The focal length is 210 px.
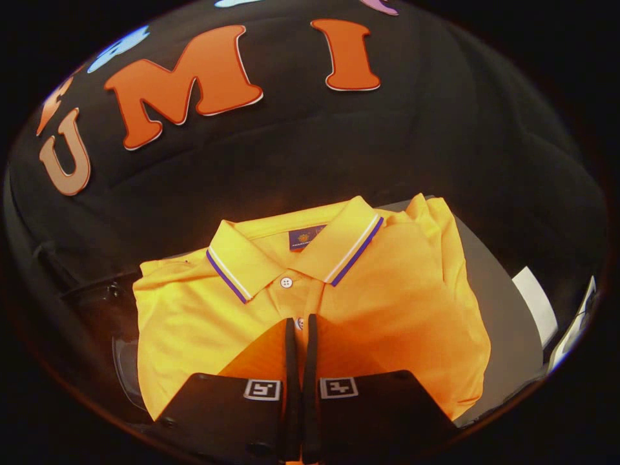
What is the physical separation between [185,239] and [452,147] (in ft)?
3.591

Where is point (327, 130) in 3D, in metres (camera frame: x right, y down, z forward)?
(0.049, -0.321, 0.503)

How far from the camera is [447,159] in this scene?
2.152 feet

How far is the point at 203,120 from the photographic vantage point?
38.9cm

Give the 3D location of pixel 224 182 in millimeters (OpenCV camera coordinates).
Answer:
(-240, -163, 537)

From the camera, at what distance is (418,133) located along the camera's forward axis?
21.90 inches

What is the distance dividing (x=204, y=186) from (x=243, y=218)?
0.177m

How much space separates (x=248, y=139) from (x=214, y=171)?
13.6cm

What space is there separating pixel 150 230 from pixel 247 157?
0.438m

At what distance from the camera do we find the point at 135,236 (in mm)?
544

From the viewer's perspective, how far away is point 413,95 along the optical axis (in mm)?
449

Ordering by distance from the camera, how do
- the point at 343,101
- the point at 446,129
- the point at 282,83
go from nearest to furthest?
the point at 282,83, the point at 343,101, the point at 446,129

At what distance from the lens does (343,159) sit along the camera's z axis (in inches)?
22.90

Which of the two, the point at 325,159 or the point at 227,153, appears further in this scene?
the point at 325,159

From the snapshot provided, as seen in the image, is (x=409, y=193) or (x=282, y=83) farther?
(x=409, y=193)

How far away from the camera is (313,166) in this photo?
0.579m

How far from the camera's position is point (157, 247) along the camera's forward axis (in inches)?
23.98
